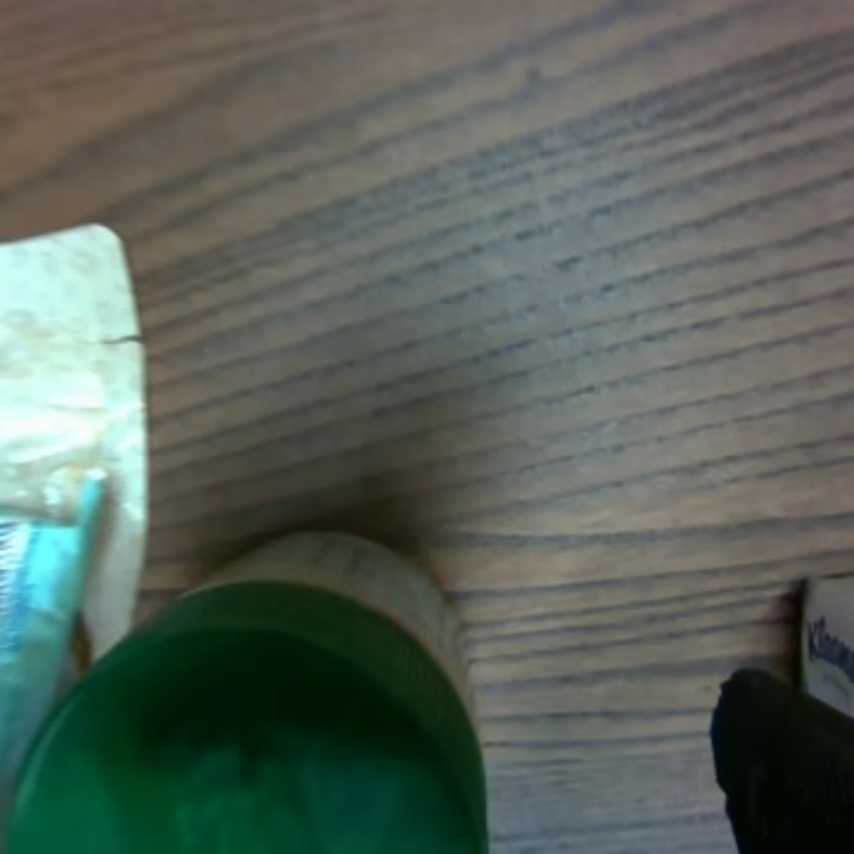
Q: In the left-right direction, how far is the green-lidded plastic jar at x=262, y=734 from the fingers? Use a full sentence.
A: With respect to the gripper tips, the lateral displacement of the green-lidded plastic jar at x=262, y=734 is 1.1 centimeters to the left.
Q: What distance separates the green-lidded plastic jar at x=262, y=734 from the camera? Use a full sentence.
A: The green-lidded plastic jar at x=262, y=734 has a depth from the camera of 10.1 centimeters.
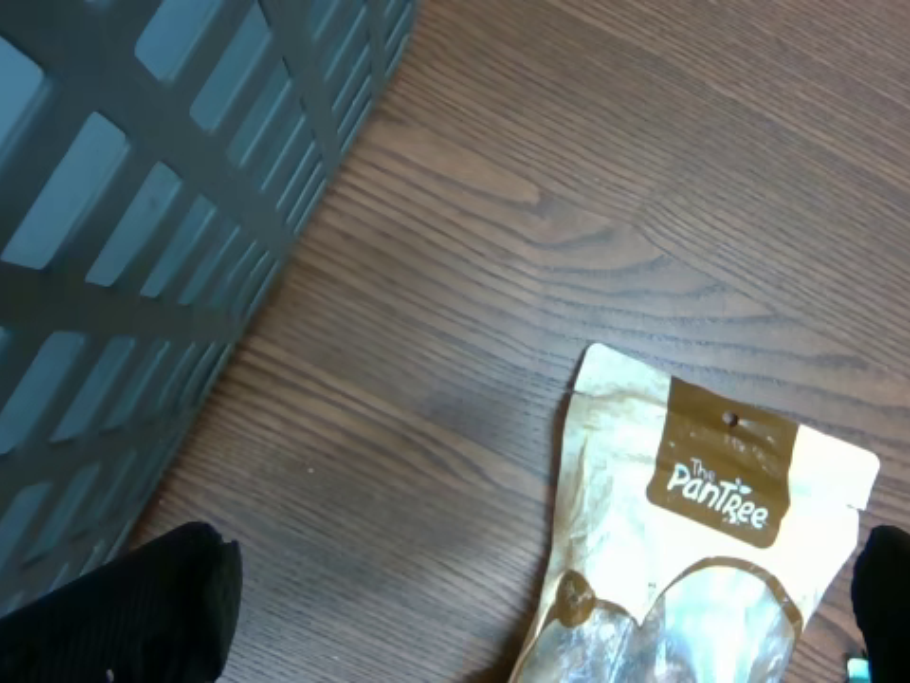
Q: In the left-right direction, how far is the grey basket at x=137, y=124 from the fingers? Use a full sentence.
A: With respect to the gripper tips, the lateral displacement of the grey basket at x=137, y=124 is 7.1 centimeters to the left.
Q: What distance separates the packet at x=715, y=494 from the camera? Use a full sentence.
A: The packet at x=715, y=494 has a depth from the camera of 27.7 centimeters.
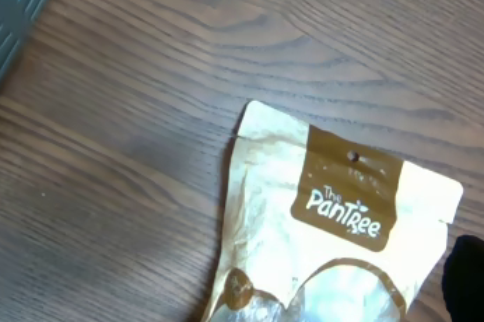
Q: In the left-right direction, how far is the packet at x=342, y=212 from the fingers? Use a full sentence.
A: With respect to the gripper tips, the lateral displacement of the packet at x=342, y=212 is 8.6 centimeters to the right.
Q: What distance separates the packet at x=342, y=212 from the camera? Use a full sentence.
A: The packet at x=342, y=212 has a depth from the camera of 27.7 centimeters.
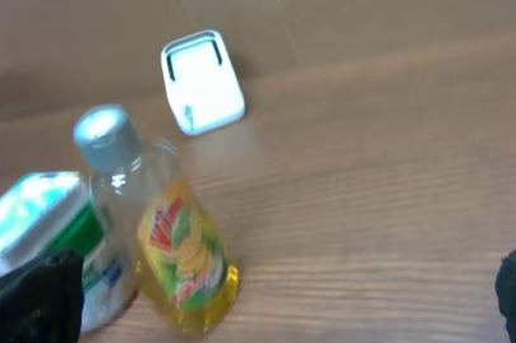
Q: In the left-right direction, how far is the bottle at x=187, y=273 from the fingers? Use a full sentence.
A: With respect to the gripper tips, the lateral displacement of the bottle at x=187, y=273 is 7.5 centimeters to the left.
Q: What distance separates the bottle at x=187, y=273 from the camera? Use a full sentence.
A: The bottle at x=187, y=273 has a depth from the camera of 26.8 centimeters.
